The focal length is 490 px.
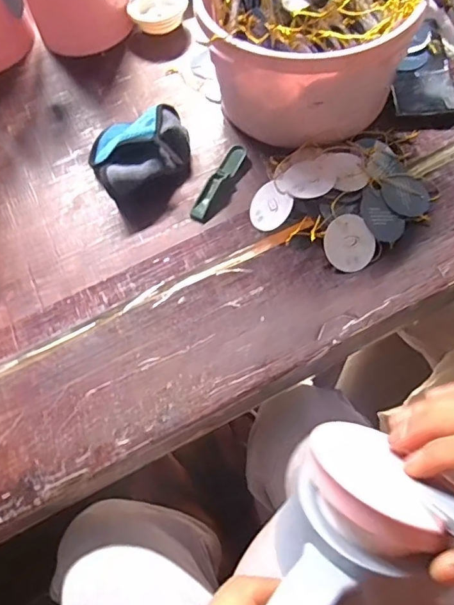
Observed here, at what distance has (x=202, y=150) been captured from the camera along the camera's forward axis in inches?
21.94

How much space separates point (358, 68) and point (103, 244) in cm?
30.3

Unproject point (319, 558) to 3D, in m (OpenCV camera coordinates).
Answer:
(0.048, 0.134, 0.266)

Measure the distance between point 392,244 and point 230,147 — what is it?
0.686ft

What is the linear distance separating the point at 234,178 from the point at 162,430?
26.9cm

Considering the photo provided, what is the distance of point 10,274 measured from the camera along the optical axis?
1.660 feet

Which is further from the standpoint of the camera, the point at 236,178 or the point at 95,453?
the point at 236,178

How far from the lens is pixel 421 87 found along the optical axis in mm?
553

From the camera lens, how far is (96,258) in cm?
50.6

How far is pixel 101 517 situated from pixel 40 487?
82 mm

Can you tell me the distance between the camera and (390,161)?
51.1cm

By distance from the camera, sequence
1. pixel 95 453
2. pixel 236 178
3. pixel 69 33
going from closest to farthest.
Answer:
pixel 95 453 → pixel 236 178 → pixel 69 33

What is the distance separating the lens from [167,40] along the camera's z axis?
64.1cm

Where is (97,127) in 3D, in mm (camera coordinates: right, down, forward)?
(-157, -213, 586)

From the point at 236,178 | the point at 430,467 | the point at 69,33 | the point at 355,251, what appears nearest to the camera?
the point at 430,467

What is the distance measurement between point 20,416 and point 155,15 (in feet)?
1.766

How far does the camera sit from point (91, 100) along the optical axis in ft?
2.024

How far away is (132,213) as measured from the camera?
0.526 m

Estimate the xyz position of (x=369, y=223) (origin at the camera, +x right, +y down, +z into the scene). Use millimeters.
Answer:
(137, -76, 471)

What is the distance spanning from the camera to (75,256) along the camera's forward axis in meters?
0.511

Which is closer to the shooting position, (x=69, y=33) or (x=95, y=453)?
(x=95, y=453)

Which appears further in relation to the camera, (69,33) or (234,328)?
(69,33)

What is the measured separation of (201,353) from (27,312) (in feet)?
0.593
